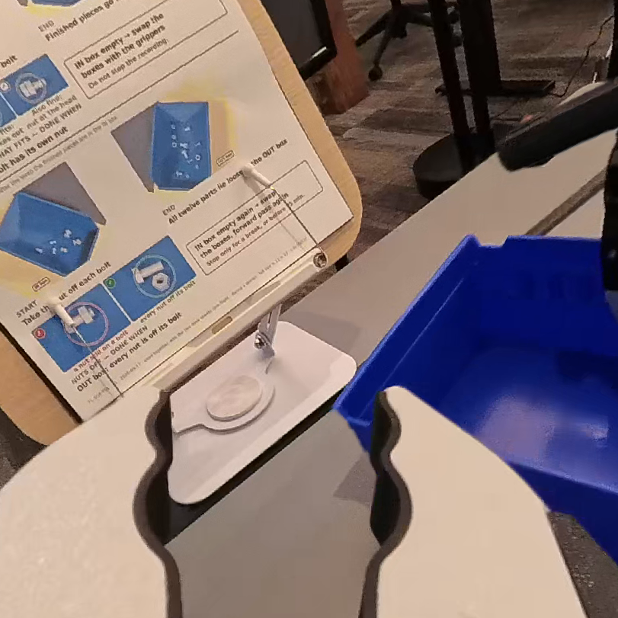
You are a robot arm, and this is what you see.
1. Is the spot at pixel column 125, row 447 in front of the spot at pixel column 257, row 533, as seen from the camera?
yes
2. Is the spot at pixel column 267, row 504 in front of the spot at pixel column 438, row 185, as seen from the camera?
yes
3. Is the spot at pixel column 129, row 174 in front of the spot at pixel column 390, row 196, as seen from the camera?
yes
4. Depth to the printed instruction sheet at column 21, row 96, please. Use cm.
approximately 45 centimeters
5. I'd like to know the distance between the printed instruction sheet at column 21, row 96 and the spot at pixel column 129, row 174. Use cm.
approximately 8 centimeters
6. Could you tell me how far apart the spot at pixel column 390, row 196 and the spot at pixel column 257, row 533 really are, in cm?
approximately 209 centimeters
